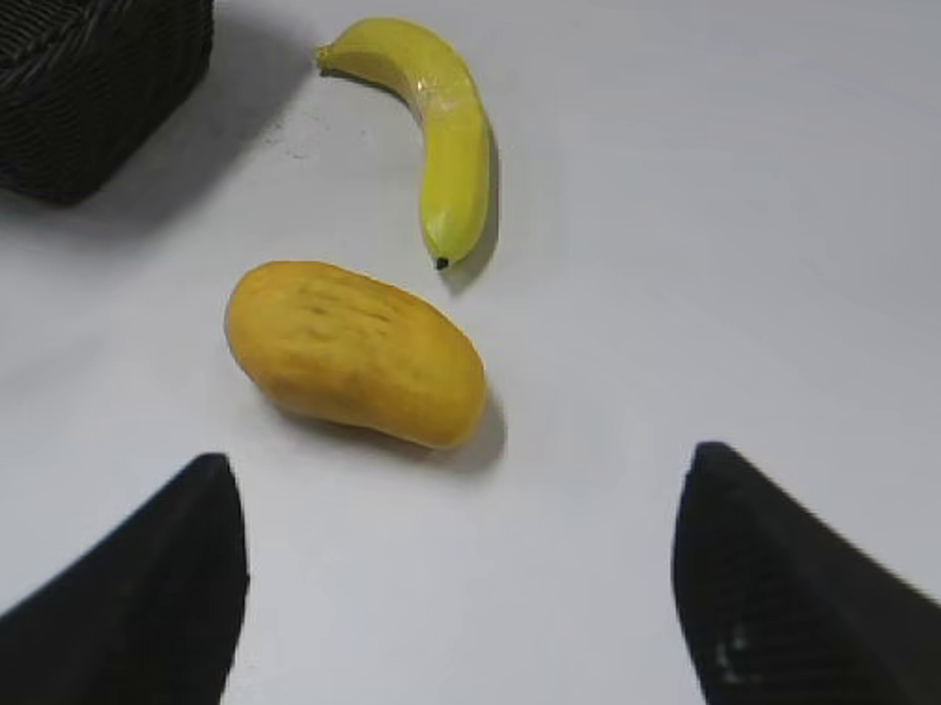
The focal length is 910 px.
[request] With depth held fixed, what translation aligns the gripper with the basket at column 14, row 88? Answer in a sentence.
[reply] The sideways and vertical offset from the gripper's axis to the basket at column 14, row 88 is 177 millimeters to the left and 9 millimeters up.
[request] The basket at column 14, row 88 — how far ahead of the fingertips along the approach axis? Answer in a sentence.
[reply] The remaining forward travel before the fingers are even with the basket at column 14, row 88 is 288 millimeters.
